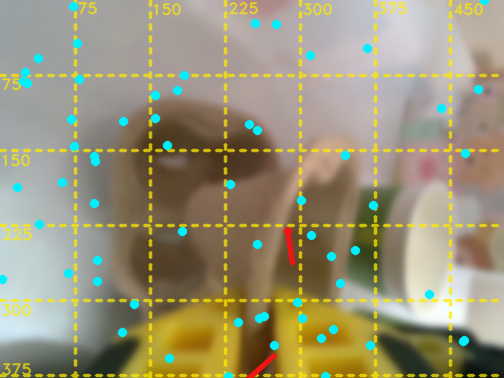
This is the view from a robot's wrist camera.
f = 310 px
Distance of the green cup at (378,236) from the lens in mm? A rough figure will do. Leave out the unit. 189
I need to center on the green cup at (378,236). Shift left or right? right
